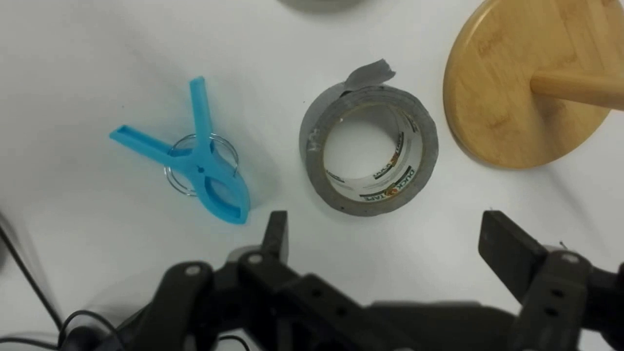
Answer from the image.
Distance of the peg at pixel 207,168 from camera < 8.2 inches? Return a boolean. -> false
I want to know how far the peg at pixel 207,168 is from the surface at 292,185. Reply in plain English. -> That's roughly 3.1 inches.
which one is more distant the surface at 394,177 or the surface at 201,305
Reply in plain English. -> The surface at 394,177, I'd say.
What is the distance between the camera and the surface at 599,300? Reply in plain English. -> Around 4.4 inches.
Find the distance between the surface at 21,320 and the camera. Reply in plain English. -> Around 12.9 inches.
